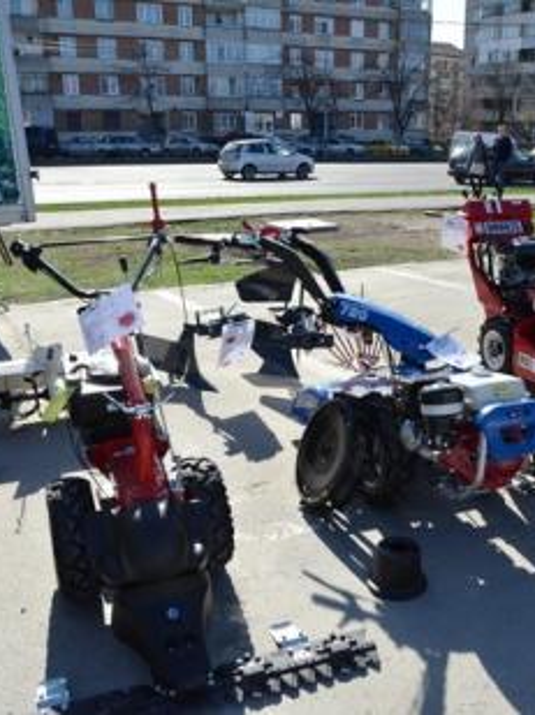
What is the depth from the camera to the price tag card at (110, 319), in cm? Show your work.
Edge pixels: (81, 332), (139, 304)
Physical span across the view: about 21.5 cm
Span in the image = sqrt((139 - 81)^2 + (332 - 304)^2) = 64 px
Focal length: about 830 px
Distance from the camera = focal length * physical span / span in the image = 830 * 21.5 / 64 = 278.8 cm
